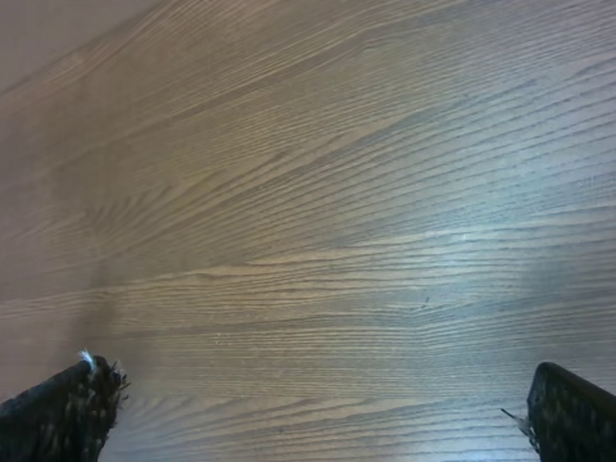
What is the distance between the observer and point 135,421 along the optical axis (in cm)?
60.5

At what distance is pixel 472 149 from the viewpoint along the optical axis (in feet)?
1.26

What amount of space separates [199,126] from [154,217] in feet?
0.47

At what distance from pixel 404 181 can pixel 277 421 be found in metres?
0.31

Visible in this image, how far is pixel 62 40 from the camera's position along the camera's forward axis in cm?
64.9

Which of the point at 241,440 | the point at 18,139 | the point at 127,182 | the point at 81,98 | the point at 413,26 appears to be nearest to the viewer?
the point at 413,26

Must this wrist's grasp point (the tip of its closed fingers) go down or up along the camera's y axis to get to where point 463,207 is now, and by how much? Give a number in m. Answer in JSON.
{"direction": "up", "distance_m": 0.057}

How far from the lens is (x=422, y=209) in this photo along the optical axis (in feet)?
1.34

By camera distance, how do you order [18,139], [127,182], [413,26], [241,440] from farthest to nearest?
[18,139] > [127,182] > [241,440] > [413,26]

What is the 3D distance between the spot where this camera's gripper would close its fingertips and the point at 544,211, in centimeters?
33.5

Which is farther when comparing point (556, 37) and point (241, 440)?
point (241, 440)

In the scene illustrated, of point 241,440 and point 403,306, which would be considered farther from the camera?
point 241,440

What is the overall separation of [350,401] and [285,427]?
9.4 centimetres

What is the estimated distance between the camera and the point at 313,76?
18.42 inches

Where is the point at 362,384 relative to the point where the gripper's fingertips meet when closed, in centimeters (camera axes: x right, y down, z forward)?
(5.3, 12.8, 34.4)

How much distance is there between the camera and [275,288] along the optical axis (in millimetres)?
491

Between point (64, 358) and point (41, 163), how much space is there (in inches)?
12.74

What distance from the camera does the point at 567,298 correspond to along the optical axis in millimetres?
346

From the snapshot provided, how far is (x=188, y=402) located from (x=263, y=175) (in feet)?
1.03

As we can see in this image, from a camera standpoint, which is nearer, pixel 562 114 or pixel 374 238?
pixel 562 114

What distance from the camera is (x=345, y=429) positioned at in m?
0.45

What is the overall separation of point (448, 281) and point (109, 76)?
0.57 m

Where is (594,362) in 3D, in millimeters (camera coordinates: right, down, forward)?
(242, 111, 337)

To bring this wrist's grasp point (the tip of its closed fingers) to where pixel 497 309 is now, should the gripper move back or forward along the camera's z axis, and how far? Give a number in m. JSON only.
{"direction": "forward", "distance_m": 0.279}

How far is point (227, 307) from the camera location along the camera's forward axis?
0.53m

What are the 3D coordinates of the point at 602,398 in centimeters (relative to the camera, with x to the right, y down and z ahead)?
(5.3, 3.0, 7.1)

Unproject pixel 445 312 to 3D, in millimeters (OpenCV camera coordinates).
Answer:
(134, 79, 397)
